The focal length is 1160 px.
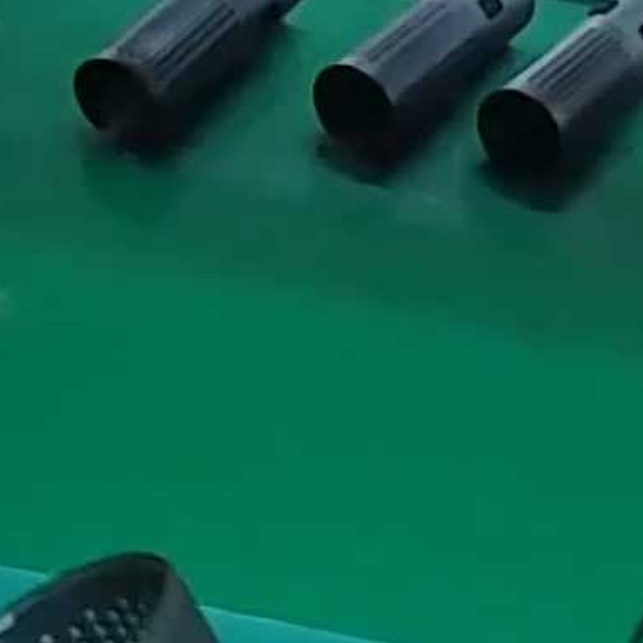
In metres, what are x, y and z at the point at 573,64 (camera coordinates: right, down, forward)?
(0.143, -0.146, 0.648)

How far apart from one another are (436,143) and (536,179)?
6.2 centimetres

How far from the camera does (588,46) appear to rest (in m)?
0.664

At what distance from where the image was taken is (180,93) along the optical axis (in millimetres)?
635

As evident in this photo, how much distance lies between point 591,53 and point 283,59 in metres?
0.198

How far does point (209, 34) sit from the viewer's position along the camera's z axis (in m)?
0.648

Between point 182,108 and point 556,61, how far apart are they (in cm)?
21.0

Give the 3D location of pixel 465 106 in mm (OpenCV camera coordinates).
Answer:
(85, -127, 679)

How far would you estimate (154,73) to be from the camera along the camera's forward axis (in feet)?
2.039

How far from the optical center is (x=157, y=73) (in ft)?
2.039

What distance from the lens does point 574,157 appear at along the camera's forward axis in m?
0.636

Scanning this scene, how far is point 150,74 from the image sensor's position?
0.622m

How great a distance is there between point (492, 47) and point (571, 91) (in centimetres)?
8.1

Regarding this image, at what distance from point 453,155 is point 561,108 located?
69 millimetres

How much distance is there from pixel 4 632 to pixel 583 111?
48.8 cm

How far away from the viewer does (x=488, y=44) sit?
2.285ft

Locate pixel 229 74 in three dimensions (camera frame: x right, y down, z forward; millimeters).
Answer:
(-53, -144, 680)

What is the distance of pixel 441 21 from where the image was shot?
2.199ft
